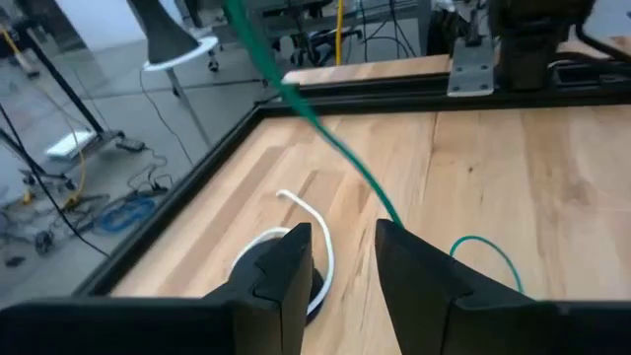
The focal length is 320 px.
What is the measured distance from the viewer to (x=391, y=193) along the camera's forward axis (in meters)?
0.315

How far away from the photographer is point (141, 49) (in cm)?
457.0

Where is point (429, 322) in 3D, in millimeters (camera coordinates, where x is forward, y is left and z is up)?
(69, -24, -31)

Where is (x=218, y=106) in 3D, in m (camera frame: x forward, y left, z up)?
(2.598, 0.813, 0.600)

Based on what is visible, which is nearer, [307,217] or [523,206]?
[523,206]

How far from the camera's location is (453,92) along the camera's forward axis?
38.5 cm

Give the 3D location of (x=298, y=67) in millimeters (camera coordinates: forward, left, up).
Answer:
(2712, 169, 961)

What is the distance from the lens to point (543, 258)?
22.7 centimetres

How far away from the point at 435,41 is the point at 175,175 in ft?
5.476

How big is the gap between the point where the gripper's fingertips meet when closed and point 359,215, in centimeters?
19.8

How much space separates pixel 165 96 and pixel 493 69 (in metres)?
3.376

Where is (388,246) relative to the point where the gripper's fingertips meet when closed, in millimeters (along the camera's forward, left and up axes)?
(-17, -10, 0)

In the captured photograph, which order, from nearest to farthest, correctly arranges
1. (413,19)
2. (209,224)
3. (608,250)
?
(608,250) < (209,224) < (413,19)

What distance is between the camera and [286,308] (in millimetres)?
64

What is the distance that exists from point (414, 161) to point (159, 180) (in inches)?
75.20

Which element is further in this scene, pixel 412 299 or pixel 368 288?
pixel 368 288

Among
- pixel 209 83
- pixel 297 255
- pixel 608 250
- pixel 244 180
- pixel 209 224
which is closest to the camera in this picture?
pixel 297 255

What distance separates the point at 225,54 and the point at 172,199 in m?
3.870

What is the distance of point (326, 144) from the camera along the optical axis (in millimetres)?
413

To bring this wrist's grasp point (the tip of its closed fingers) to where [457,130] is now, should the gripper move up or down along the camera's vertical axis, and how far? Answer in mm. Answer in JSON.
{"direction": "up", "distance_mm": 76}

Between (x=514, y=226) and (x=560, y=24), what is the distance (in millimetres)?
215

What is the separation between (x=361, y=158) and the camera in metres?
0.372

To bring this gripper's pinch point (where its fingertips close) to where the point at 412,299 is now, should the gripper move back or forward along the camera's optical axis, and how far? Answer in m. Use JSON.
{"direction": "back", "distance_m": 0.032}

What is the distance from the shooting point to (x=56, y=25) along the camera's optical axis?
447.0 centimetres

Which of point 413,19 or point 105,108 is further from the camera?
point 105,108

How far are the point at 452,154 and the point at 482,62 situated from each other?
0.172 m

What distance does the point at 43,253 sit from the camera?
168.0cm
